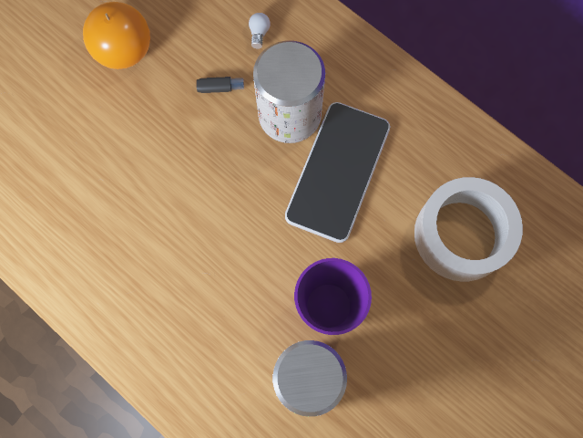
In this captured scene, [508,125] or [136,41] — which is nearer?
[136,41]

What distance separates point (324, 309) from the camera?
70.4 centimetres

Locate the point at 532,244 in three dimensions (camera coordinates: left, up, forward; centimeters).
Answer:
(-27.0, -2.8, 72.6)

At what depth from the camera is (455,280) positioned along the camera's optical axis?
28.19 inches

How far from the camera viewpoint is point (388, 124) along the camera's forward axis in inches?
29.70

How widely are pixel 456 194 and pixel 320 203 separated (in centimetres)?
15.0

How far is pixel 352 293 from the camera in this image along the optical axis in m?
0.685

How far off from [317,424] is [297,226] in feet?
0.700

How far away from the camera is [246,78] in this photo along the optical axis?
77.9cm

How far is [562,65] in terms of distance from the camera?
105.2 centimetres

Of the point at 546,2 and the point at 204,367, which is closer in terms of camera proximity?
the point at 204,367

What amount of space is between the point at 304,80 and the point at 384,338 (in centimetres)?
28.7

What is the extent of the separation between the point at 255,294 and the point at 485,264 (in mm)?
247

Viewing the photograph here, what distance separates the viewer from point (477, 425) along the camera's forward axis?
678mm

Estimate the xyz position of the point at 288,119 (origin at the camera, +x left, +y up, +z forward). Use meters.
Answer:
(0.003, 0.105, 0.688)

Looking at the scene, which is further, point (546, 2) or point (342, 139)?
point (546, 2)

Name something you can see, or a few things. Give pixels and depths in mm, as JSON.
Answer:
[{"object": "can", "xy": [310, 378], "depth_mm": 572}, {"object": "plug", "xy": [219, 84], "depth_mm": 762}, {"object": "bulb", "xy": [259, 28], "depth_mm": 771}]

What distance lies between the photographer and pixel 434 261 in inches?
27.15
